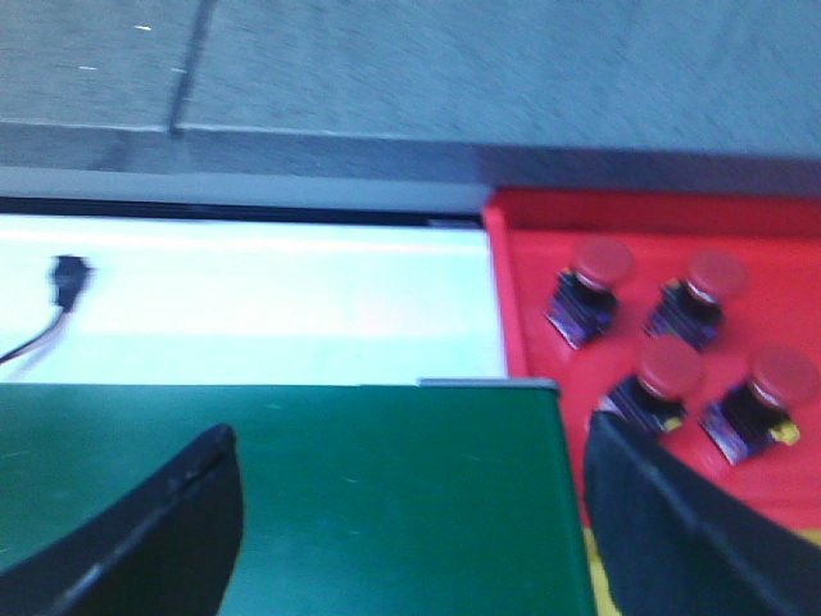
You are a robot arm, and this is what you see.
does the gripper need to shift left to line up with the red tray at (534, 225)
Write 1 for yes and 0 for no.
0
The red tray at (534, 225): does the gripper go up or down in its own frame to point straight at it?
Down.
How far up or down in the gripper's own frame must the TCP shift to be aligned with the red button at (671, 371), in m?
0.090 m down.
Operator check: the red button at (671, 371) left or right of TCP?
Right.
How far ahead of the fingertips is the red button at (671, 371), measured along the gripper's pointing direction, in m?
Around 0.212 m.
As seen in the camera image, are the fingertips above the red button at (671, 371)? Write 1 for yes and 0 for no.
0.
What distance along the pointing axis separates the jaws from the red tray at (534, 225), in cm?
Around 38.4 cm.
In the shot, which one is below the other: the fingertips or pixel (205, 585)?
Pixel (205, 585).
